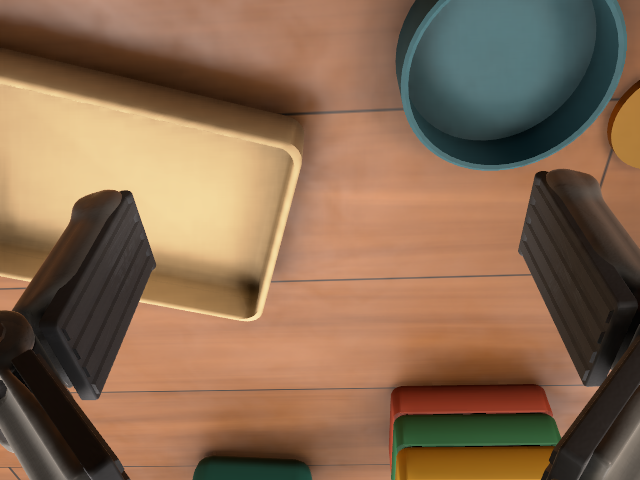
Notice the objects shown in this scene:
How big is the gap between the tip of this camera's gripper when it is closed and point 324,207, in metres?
0.15

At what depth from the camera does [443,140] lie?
0.818 feet

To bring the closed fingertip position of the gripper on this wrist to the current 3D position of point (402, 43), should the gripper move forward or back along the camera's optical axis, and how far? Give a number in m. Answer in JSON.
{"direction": "forward", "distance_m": 0.086}

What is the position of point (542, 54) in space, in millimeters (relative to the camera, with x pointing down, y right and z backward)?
(-81, 97, -233)

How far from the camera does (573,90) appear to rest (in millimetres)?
243

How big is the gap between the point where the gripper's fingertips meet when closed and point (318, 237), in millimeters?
168

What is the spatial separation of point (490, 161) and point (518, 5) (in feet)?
0.21

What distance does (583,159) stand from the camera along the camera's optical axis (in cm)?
26.8

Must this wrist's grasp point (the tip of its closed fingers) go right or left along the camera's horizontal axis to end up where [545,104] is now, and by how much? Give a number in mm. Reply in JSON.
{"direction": "right", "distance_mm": 101}

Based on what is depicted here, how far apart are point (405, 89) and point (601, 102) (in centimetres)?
8.2

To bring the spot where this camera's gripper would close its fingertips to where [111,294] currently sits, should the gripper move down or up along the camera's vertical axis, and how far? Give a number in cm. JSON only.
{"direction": "down", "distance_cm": 1.7}

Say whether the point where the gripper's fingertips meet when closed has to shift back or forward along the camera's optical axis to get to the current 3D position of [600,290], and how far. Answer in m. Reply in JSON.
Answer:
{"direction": "back", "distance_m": 0.039}

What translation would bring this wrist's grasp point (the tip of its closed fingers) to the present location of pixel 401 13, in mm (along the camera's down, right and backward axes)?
(-91, 31, -90)

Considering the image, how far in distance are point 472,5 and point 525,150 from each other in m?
0.07

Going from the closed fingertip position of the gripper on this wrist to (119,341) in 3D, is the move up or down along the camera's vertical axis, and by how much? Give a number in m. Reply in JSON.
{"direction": "down", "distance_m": 0.028}

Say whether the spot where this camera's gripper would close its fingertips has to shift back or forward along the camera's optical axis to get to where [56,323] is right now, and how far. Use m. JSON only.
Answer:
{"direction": "back", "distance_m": 0.039}

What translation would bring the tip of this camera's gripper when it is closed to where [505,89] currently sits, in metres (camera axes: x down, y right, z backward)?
(-0.063, 0.081, -0.107)

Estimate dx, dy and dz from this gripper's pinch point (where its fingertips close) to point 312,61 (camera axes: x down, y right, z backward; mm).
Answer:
(-75, -6, -104)

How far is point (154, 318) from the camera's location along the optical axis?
13.83 inches

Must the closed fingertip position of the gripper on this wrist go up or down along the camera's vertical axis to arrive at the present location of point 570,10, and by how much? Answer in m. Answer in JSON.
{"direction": "up", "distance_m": 0.090}
